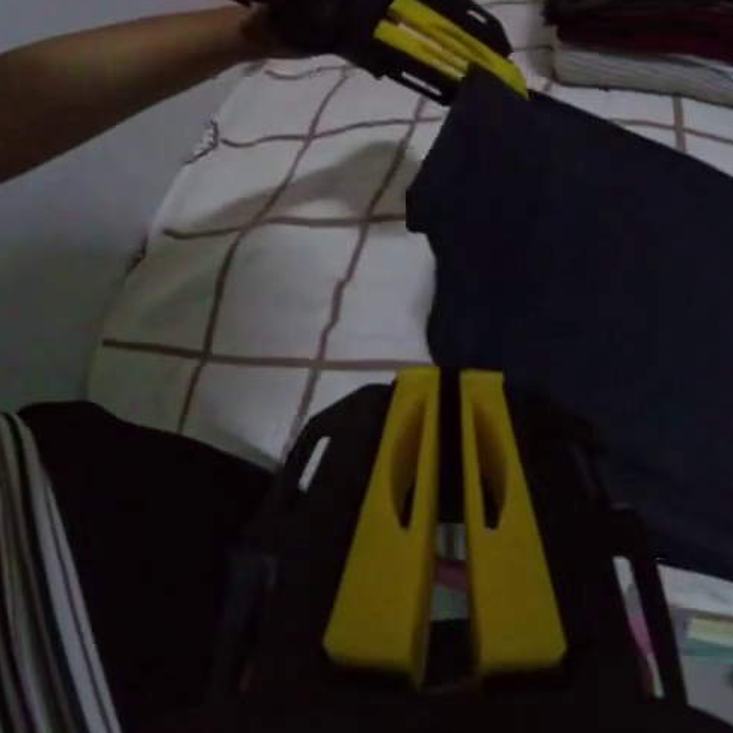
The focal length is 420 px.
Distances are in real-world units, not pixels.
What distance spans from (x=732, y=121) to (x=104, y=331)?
1061 millimetres

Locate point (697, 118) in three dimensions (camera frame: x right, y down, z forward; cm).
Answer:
(48.2, -41.9, 46.7)

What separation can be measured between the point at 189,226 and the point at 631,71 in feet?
2.460

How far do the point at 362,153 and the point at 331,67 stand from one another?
1.092 feet

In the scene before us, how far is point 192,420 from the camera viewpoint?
551 millimetres

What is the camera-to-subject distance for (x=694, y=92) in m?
0.468

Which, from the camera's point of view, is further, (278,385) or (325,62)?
(325,62)

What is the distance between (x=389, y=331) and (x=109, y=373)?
45.3cm

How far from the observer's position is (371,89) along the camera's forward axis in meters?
0.699

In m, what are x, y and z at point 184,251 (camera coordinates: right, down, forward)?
(-0.295, -0.188, 0.654)

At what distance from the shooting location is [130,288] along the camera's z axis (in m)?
0.660

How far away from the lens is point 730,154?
0.426 m

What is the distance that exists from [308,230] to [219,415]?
28.1 cm

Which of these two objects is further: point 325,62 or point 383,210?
point 325,62

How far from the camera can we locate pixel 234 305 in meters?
0.592

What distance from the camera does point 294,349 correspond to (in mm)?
533

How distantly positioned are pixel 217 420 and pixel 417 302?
0.960 feet

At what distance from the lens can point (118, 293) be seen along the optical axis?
0.674 meters

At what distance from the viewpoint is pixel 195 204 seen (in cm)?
70.2

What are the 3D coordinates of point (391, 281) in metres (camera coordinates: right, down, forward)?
(0.028, -0.105, 0.519)
